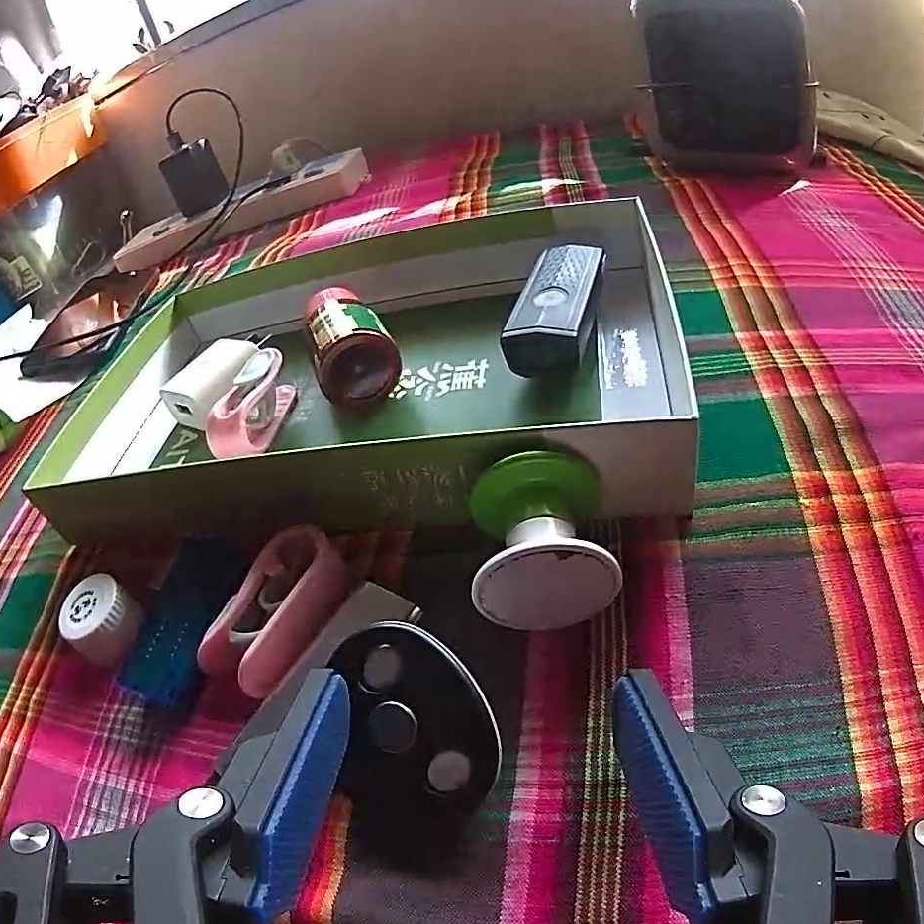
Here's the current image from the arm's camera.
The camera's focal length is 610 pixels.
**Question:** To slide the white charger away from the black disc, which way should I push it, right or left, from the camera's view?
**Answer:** Left.

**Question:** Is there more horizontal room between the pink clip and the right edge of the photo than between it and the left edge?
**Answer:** Yes.

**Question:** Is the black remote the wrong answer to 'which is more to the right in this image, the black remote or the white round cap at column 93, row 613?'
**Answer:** No.

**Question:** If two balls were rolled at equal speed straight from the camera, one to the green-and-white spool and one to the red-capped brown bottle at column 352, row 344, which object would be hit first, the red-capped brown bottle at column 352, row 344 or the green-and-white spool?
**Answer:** The green-and-white spool.

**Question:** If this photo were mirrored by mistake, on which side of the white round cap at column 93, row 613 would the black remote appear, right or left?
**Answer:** Left.

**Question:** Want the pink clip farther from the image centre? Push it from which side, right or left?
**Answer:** Right.

